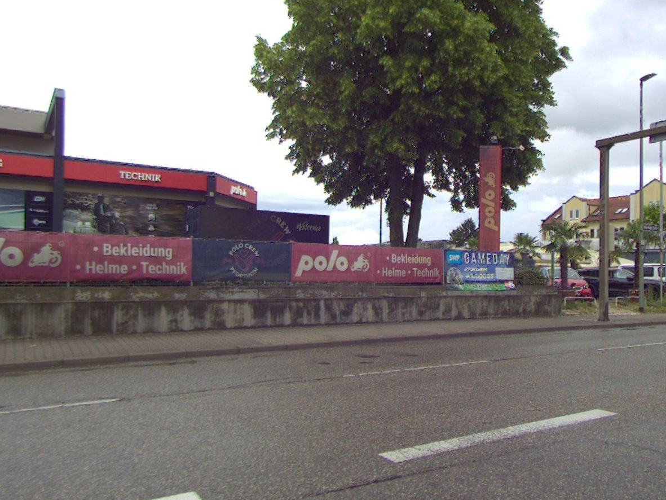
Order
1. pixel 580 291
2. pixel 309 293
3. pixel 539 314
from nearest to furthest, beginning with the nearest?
1. pixel 309 293
2. pixel 539 314
3. pixel 580 291

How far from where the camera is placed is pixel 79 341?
1058cm

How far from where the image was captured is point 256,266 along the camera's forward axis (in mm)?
13405

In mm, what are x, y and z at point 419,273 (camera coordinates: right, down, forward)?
(2510, 668, 16044)

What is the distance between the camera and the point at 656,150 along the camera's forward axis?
23.4 metres

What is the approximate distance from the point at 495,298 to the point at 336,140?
25.4 feet

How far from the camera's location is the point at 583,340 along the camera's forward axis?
1166cm

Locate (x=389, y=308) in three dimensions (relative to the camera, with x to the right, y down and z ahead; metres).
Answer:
(1.58, 1.54, 15.25)

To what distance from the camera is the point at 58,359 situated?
29.8 ft

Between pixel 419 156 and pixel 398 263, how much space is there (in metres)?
8.37

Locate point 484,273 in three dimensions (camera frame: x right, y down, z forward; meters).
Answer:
(4.78, 0.72, 17.34)

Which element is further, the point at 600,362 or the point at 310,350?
the point at 310,350

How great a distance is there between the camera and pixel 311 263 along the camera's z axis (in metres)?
14.2

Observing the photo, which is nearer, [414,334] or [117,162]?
[414,334]

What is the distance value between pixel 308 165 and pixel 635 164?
502 inches

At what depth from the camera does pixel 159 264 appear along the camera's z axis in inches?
484

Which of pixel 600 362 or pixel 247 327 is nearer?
pixel 600 362

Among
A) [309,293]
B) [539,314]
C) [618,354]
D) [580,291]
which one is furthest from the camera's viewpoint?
[580,291]

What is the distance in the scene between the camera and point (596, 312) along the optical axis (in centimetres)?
1751

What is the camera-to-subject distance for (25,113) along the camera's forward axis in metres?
32.2

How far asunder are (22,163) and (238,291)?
17398 mm

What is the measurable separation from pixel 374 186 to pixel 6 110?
70.2 feet

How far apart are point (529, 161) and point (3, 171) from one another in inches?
878
